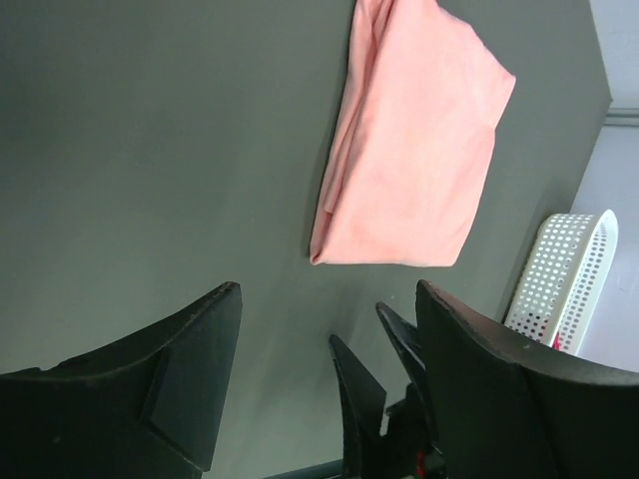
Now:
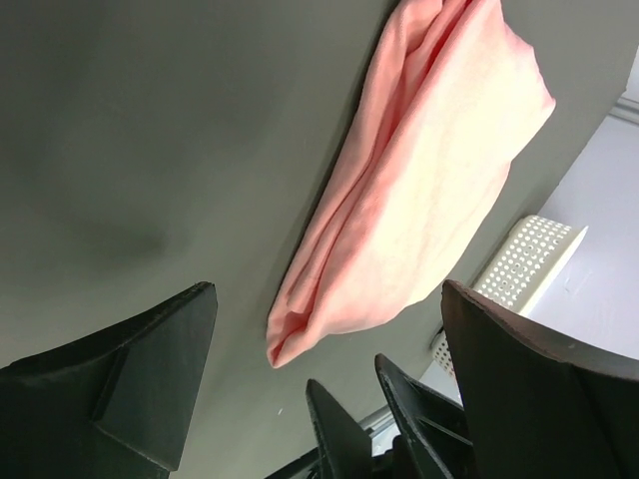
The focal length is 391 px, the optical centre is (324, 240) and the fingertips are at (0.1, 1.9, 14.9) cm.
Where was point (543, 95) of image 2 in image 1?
[499, 68]
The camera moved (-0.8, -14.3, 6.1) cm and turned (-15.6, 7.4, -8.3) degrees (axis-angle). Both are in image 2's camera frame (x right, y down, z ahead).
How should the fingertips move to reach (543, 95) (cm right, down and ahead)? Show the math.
Same point in image 1: (499, 68)
Lens distortion: small
Without the rotation = (499, 68) rotated by (15.6, -7.4, 8.3) degrees = (497, -36)
Shift in y = -36 - 95 = -131 px
Pixels from centre = -36 - 240 = -276 px
Depth = (focal length × move down - pixels from centre × move ahead) / shift = (391 × (-14.3) - (-276) × 6.1) / (-131) = (-5591.3 - (-1683.6)) / (-131) = -3907.7 / (-131) = 29.8 cm
Right of the camera ≈ 16.9 cm
Down from the camera ≈ -11.2 cm
From the fingertips = (right, down, depth) - fingertips = (16.9, -11.2, 29.8) - (0.1, 1.9, 14.9) = (16.8, -13.1, 14.9) cm
Between the fingers? no
